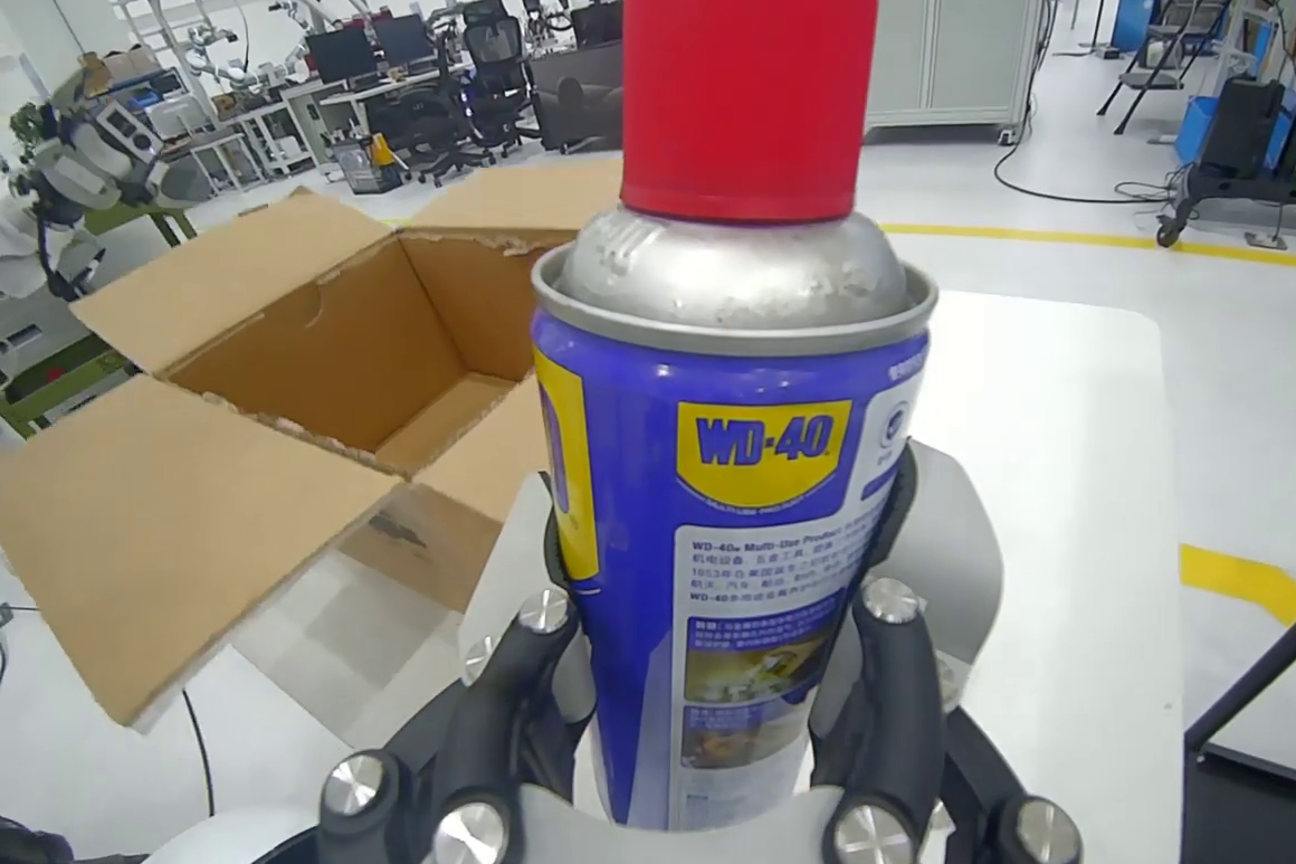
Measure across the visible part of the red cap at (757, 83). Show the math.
Actual size ≈ 3.1 cm
Edges: (625, 82), (867, 85)
Apparent size = √((867 - 625)² + (85 - 82)²) = 242 px
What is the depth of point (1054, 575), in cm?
31.2
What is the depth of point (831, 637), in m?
0.098
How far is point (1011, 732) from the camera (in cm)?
26.0
